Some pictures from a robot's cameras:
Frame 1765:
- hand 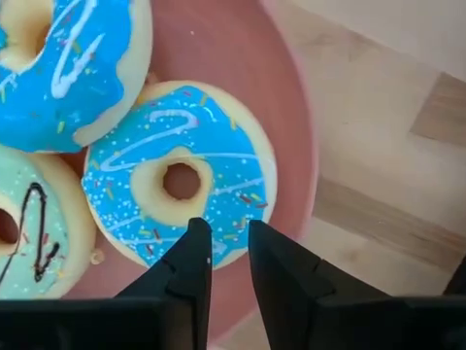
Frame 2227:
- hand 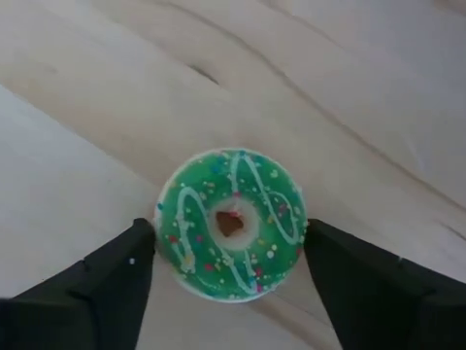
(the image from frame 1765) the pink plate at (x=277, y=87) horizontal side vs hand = Right.
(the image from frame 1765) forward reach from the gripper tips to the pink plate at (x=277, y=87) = 4.0 cm.
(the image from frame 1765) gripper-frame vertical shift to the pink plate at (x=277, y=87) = Up 4.4 cm.
